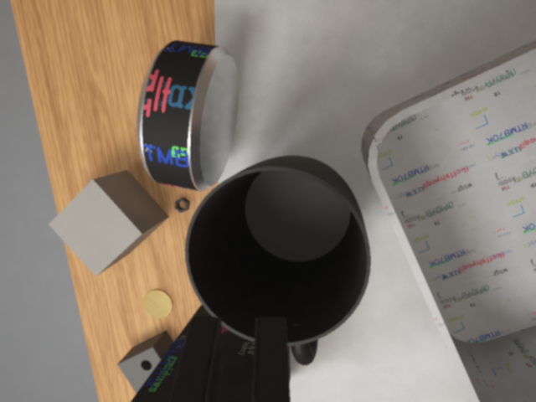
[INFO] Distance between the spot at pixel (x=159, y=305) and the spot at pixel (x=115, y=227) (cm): 8.7 centimetres
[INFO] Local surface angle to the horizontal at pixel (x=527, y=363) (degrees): 90 degrees
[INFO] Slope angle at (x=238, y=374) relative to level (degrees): 90 degrees
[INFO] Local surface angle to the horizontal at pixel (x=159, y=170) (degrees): 43 degrees
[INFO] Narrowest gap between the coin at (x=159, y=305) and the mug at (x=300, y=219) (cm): 8.4 centimetres
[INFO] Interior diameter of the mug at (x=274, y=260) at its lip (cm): 8.4 centimetres
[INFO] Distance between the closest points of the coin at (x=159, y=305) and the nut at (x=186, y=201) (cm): 6.6 centimetres
